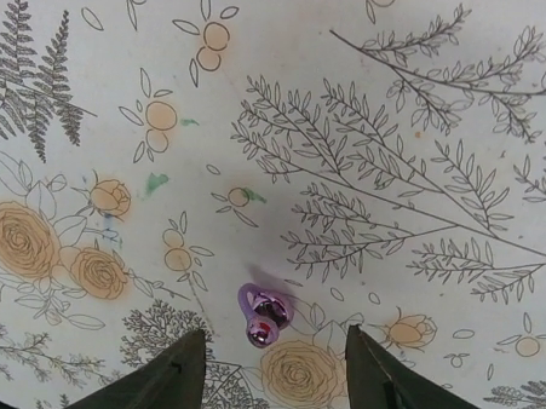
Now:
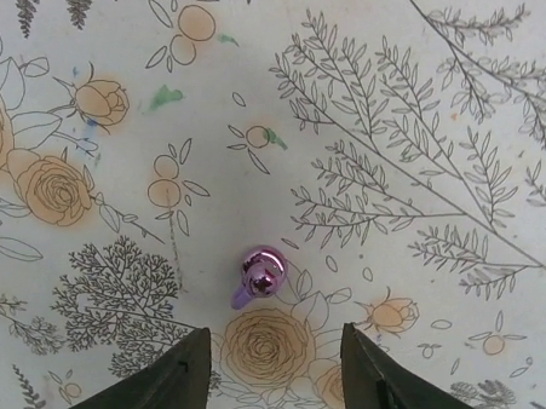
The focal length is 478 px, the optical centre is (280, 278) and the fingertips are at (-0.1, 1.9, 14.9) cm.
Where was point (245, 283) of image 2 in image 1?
[261, 322]
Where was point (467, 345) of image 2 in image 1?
[498, 350]
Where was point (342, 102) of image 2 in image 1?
[303, 149]
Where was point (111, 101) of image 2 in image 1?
[117, 195]
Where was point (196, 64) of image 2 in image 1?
[171, 149]
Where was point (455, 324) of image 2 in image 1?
[479, 332]
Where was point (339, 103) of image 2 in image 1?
[301, 151]
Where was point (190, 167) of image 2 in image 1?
[192, 234]
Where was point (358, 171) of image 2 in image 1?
[337, 207]
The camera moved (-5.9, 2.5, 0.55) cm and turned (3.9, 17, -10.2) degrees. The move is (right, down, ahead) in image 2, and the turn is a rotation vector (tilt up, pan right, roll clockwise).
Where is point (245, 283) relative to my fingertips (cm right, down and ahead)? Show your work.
Match in image 1: (261, 322)
Lens distortion: small
With the camera's turn undone = (261, 322) rotated by (-3.9, -17, 10.2) degrees = (101, 341)
Shift in x = 101 - 245 = -144 px
Pixels from centre = 101 - 280 = -179 px
Depth = (focal length · move right - pixels from centre · move ahead) / shift = (478 · (-5.9) - (-179) · 0.55) / (-144) = (-2820.2 - (-98.45)) / (-144) = -2721.75 / (-144) = 18.9 cm
Right of the camera = (x - centre x) · depth / focal length = (245 - 280) · 18.9 / 478 = -1.4 cm
Down from the camera = (y - centre y) · depth / focal length = (283 - 278) · 18.9 / 478 = 0.2 cm
From the fingertips = (right, down, depth) - fingertips = (-1.4, 0.2, 18.9) - (-0.1, 1.9, 14.9) = (-1.3, -1.7, 4.0) cm
Between the fingers? no
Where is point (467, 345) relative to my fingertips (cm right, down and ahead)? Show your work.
Match in image 1: (498, 350)
Lens distortion: small
With the camera's turn undone = (498, 350) rotated by (-3.9, -17, 10.2) degrees = (328, 400)
Shift in x = 328 - 467 = -139 px
Pixels from centre = 328 - 280 = 48 px
Depth = (focal length · move right - pixels from centre · move ahead) / shift = (478 · (-5.9) - 48 · 0.55) / (-139) = (-2820.2 - 26.4) / (-139) = -2846.6 / (-139) = 20.5 cm
Right of the camera = (x - centre x) · depth / focal length = (467 - 280) · 20.5 / 478 = 8.0 cm
Down from the camera = (y - centre y) · depth / focal length = (345 - 278) · 20.5 / 478 = 2.9 cm
From the fingertips = (right, down, depth) - fingertips = (8.0, 2.9, 20.5) - (-0.1, 1.9, 14.9) = (8.1, 1.0, 5.6) cm
Between the fingers? no
